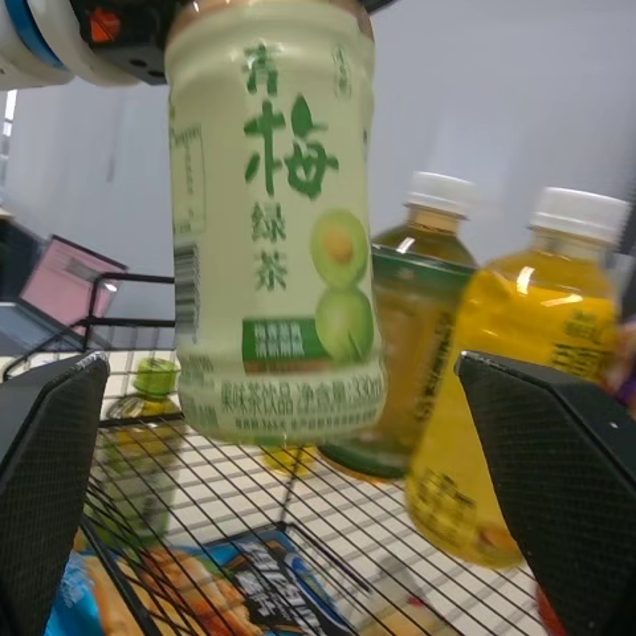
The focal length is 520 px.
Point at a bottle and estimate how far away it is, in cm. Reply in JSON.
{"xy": [277, 334], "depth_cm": 12.5}
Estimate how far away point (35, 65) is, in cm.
22.5
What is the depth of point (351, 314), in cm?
12.9
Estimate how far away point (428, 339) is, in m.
0.23
